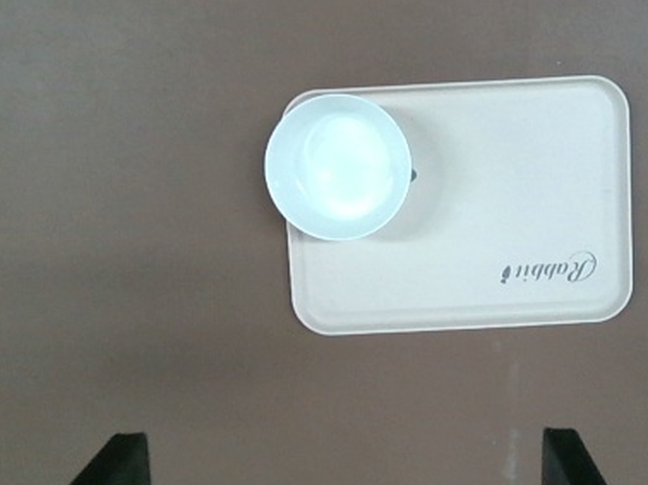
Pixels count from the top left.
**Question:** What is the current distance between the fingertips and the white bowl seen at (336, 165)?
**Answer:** Estimated at 42.3 centimeters.

